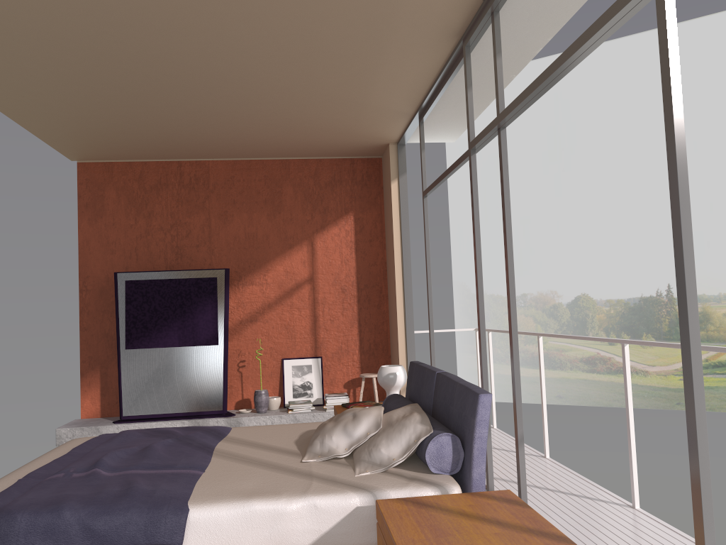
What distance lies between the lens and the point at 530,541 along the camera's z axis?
202cm

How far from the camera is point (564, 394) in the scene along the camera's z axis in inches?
885

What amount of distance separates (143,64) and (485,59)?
2497 millimetres

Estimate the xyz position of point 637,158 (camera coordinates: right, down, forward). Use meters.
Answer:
(9.31, -3.87, 21.37)

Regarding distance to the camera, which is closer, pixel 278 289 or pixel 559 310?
pixel 278 289

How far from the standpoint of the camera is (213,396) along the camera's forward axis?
21.8 feet

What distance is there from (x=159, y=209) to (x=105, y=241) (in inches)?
27.3

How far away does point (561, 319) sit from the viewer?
2260cm

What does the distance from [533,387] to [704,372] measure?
222 inches

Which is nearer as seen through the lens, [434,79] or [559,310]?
[434,79]

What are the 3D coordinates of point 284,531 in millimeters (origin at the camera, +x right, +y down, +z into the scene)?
(-321, 1060, 2579)

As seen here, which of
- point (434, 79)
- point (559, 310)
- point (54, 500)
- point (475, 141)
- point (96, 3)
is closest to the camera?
point (54, 500)

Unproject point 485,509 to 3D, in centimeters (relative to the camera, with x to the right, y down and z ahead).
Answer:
(46, 89, 236)

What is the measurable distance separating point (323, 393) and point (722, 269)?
17.4m

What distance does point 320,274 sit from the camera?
24.1ft

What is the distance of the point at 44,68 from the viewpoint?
4512 millimetres

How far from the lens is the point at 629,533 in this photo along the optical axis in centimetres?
338

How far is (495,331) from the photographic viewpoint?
625 cm

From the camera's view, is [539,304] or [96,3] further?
[539,304]

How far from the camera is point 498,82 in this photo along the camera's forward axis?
3.74 metres

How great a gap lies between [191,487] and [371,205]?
16.6 ft

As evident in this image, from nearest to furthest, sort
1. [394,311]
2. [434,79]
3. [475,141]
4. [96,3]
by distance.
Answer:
1. [96,3]
2. [475,141]
3. [434,79]
4. [394,311]

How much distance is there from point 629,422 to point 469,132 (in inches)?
82.4
